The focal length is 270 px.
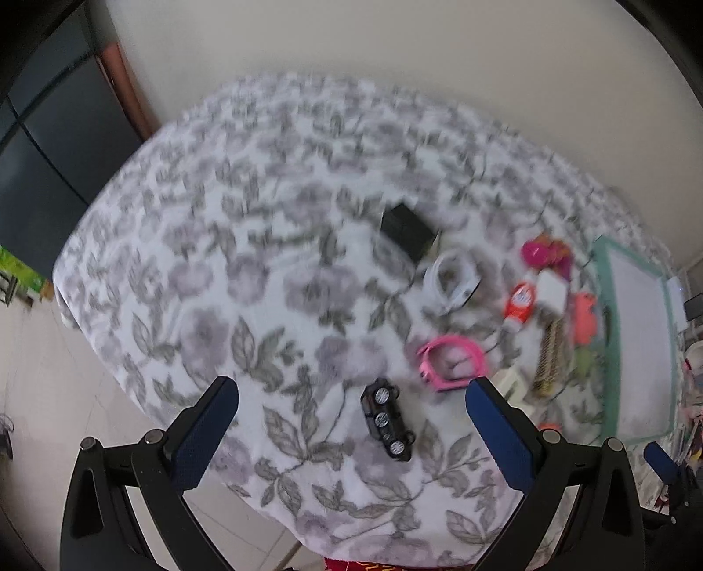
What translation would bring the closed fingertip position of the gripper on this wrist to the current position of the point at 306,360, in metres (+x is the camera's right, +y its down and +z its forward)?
(-0.039, 0.018, 0.106)

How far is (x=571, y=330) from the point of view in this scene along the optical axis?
238 millimetres

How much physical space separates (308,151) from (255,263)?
0.202m

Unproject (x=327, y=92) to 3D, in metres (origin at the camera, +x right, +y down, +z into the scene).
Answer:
(-0.047, -0.437, 0.436)

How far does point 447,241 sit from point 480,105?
0.425m

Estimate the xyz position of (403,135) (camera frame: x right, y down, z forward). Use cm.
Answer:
(8.6, -27.0, 37.1)

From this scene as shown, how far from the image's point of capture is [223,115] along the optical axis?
415 millimetres

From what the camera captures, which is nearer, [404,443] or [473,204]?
[404,443]

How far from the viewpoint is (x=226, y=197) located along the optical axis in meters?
0.314

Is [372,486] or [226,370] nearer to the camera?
[372,486]

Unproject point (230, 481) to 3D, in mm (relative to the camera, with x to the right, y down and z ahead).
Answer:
(-112, 168, 193)

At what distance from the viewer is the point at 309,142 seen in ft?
1.188

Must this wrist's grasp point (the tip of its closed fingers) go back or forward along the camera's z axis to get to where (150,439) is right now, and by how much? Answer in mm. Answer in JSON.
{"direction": "back", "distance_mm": 72}

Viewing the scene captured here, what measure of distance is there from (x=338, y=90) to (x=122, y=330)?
22.78 inches

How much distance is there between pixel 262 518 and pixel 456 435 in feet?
0.640

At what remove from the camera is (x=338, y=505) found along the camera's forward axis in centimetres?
18.7

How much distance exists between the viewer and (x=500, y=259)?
272mm

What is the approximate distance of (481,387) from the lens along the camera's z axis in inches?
3.70

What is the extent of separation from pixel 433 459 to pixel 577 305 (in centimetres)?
24.1

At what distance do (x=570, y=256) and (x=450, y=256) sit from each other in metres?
0.189

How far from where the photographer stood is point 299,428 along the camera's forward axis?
0.701 ft

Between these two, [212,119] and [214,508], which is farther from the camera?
[212,119]

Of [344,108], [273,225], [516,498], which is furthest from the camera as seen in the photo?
[344,108]

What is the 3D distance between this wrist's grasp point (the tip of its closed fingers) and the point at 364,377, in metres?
0.105

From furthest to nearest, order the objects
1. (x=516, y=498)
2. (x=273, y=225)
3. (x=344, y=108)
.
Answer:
(x=344, y=108) > (x=273, y=225) > (x=516, y=498)

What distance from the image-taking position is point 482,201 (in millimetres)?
305

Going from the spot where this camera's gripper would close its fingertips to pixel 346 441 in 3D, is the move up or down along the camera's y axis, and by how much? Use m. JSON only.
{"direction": "down", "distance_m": 0.085}
